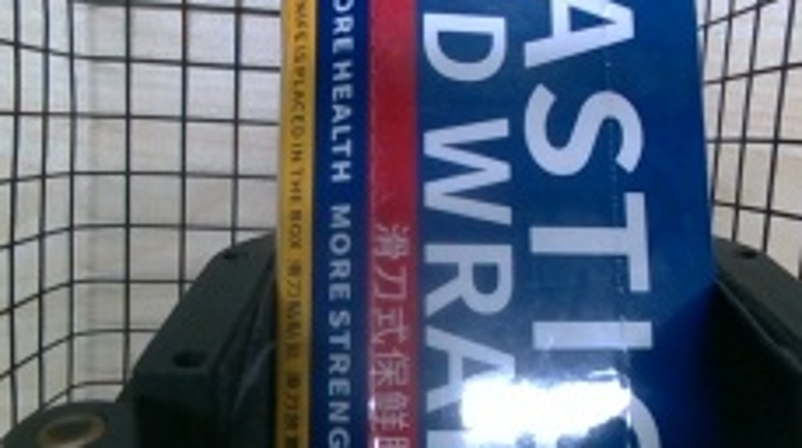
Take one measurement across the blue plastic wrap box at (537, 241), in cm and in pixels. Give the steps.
Real size ~ 3.9 cm
Edge pixels: (313, 241), (712, 241)
Size in the image = 712 - 313 = 399 px
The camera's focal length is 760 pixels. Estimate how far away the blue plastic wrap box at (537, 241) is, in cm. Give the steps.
Distance = focal length * real size / size in the image = 760 * 3.9 / 399 = 7.4 cm
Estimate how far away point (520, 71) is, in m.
0.074
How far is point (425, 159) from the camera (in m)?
0.071
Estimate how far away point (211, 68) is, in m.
0.176
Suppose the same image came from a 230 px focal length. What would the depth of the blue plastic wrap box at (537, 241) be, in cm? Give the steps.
Distance = focal length * real size / size in the image = 230 * 3.9 / 399 = 2.2 cm
